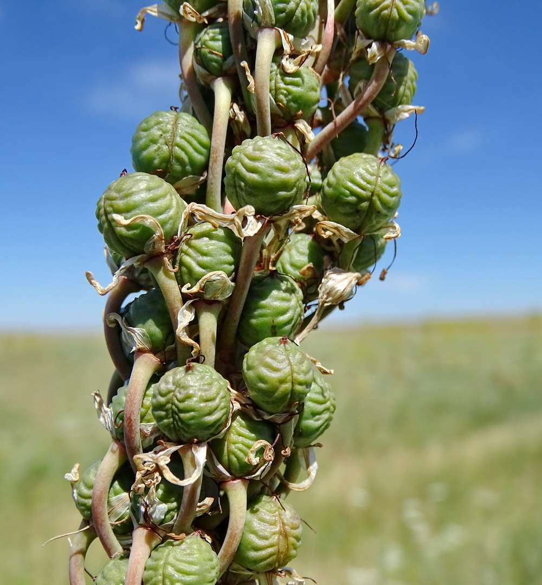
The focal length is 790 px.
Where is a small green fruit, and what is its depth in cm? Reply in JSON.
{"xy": [191, 403], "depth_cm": 10.0}
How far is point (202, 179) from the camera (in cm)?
11.7
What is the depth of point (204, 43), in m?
0.116
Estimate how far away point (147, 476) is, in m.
0.104
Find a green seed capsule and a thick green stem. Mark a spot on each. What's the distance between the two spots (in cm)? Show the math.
Green seed capsule: pixel (133, 205), depth ≈ 10.4 cm
Thick green stem: pixel (218, 141), depth ≈ 11.3 cm
Gap across the image ≈ 1.5 cm
Depth gap = 11.3 − 10.4 = 0.9 cm
Distance = √(gap across the image² + depth gap²) = √(1.5² + 0.9²) = 1.7 cm
